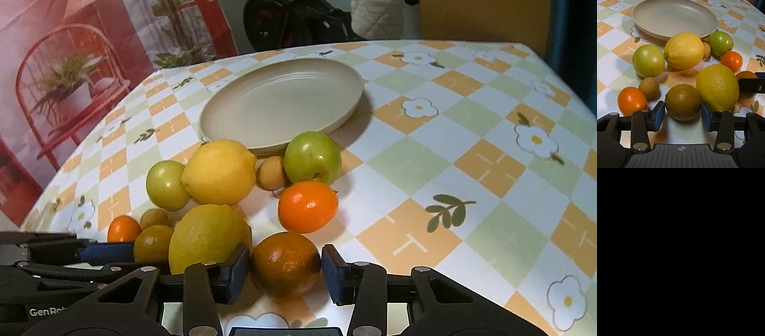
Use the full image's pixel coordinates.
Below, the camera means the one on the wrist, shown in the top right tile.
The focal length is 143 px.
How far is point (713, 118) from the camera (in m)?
0.105
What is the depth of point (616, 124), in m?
0.081
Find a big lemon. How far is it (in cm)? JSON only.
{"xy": [717, 87], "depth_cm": 16.3}
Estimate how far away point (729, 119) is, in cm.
9.0
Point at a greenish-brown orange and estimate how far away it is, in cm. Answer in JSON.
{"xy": [682, 102], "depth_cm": 14.4}
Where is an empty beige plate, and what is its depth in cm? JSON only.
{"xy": [674, 18], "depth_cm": 32.9}
